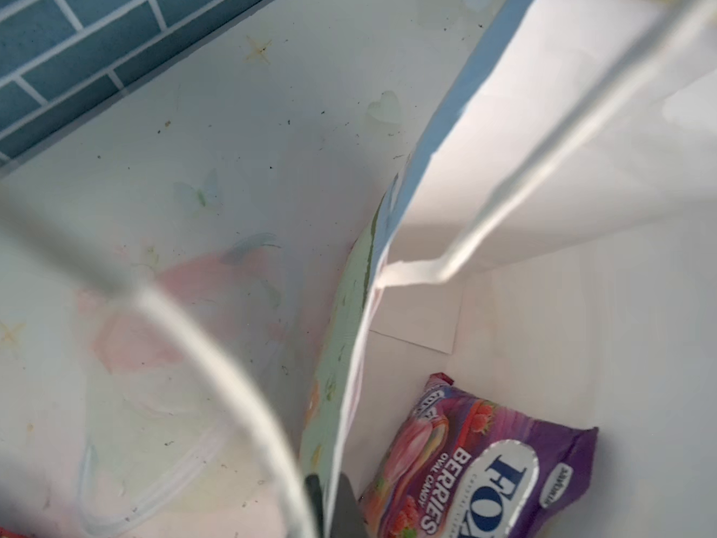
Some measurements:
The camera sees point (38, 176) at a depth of 30.0 cm.
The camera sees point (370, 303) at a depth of 8.1 cm.
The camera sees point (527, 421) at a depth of 22.2 cm.
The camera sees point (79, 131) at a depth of 31.1 cm.
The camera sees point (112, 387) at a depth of 28.9 cm.
